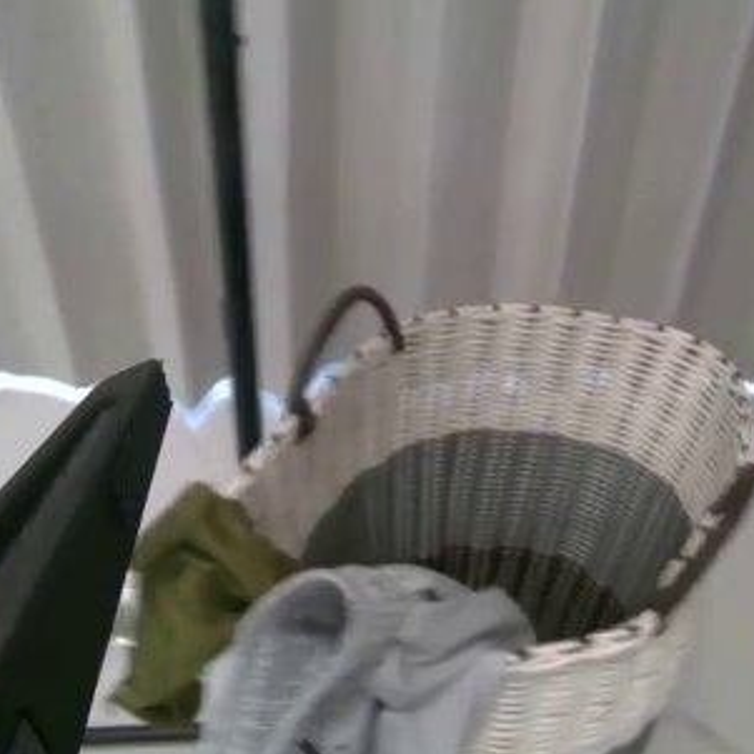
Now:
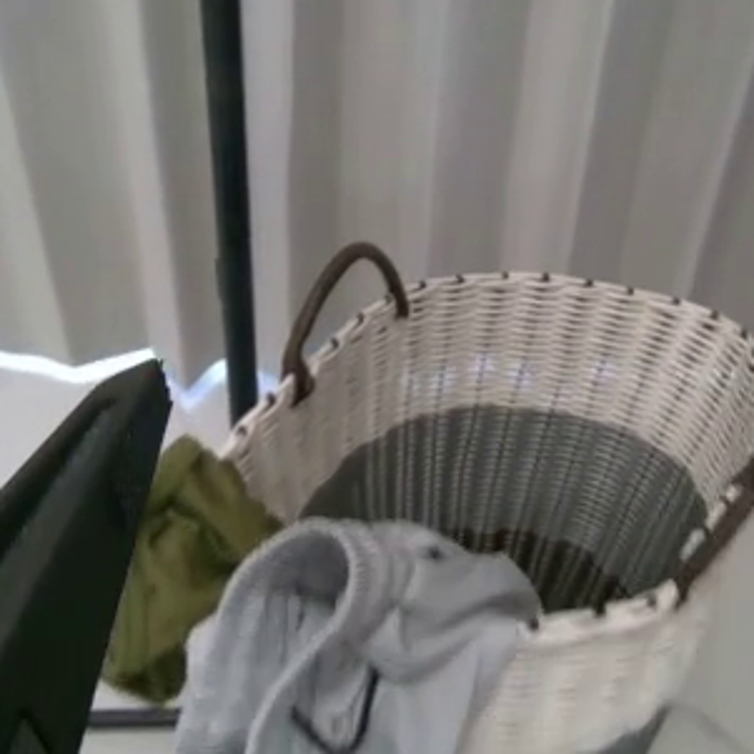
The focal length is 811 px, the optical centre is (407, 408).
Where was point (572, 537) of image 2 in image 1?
[566, 552]
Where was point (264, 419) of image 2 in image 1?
[269, 458]
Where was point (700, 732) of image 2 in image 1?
[691, 736]
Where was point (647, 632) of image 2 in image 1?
[629, 657]
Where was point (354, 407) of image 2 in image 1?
[354, 438]
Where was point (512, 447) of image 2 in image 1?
[507, 467]
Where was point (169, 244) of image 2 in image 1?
[171, 268]
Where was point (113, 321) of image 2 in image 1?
[118, 342]
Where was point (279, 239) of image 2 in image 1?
[278, 260]
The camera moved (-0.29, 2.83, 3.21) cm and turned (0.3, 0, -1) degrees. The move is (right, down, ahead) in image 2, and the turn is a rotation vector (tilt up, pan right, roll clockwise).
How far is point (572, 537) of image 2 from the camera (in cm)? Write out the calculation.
Same point in image 1: (566, 552)
Lens distortion: small
With the camera's turn undone = (566, 552) rotated by (-0.3, 0, 1) degrees = (564, 559)
Disparity in y = 559 − 537 = 22 px
Pixels from centre = 559 − 408 = 151 px
Depth = (focal length × move down − pixels from centre × move ahead) ÷ disparity = (811 × 2.83 − 151 × 3.21) ÷ 22 = (2295.13 − 484.71) ÷ 22 = 1810.42 ÷ 22 = 82.3 cm
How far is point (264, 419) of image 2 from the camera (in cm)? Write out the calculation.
Same point in image 1: (269, 458)
Lens distortion: small
With the camera's turn undone = (269, 458) rotated by (-0.3, 0, 1) degrees = (268, 460)
Disparity in y = 460 − 419 = 41 px
Pixels from centre = 460 − 408 = 52 px
Depth = (focal length × move down − pixels from centre × move ahead) ÷ disparity = (811 × 2.83 − 52 × 3.21) ÷ 41 = (2295.13 − 166.92) ÷ 41 = 2128.21 ÷ 41 = 51.9 cm
